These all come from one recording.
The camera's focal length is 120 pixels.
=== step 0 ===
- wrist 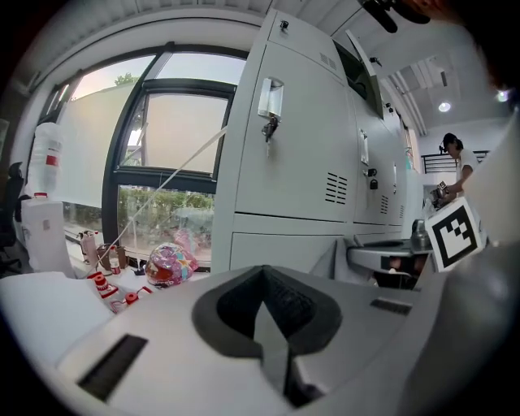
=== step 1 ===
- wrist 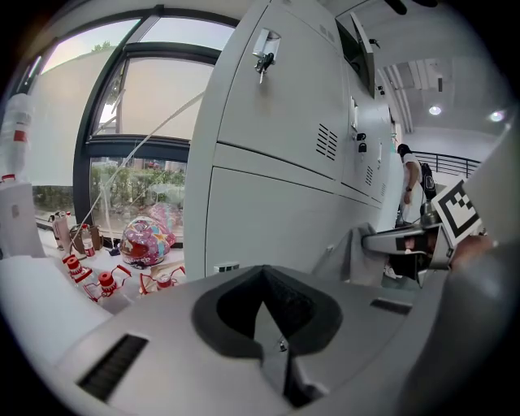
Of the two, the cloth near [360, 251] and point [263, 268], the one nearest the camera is point [263, 268].
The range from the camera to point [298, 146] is 192 millimetres.
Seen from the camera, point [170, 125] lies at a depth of 595 millimetres.
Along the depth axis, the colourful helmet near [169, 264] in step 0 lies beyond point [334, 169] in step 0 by 338 millimetres.
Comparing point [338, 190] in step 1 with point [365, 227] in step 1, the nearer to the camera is point [365, 227] in step 1.
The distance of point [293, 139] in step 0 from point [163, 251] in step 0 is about 850 millimetres.
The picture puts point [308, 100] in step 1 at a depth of 179 millimetres.
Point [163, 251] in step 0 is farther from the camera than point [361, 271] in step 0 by 429 millimetres.
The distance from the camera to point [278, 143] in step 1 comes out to 175 millimetres.
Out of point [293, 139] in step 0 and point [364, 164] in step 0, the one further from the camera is point [364, 164] in step 0.
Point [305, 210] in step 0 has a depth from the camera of 219 millimetres.
